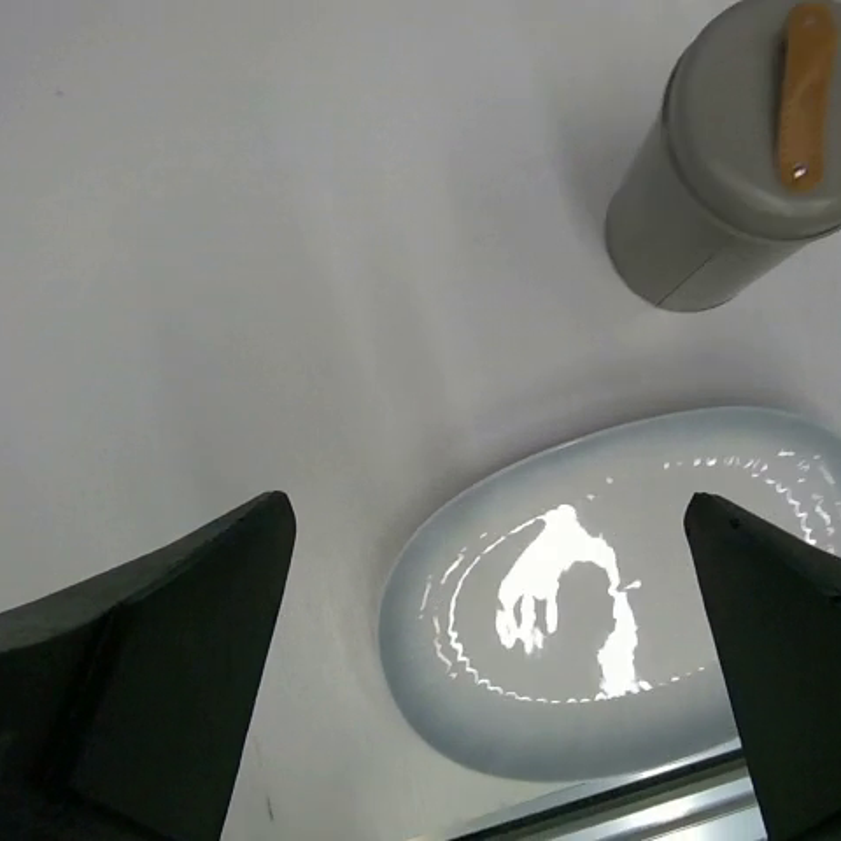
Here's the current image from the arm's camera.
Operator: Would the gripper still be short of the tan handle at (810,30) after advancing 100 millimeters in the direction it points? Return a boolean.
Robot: True
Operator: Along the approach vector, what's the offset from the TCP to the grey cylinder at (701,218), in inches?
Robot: 7.5 inches
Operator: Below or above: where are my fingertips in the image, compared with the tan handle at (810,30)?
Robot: Below
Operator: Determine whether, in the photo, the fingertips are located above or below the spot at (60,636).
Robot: Above
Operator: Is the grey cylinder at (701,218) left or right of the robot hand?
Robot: Right
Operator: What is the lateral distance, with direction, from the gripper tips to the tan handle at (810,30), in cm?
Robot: Right by 12.9 centimeters
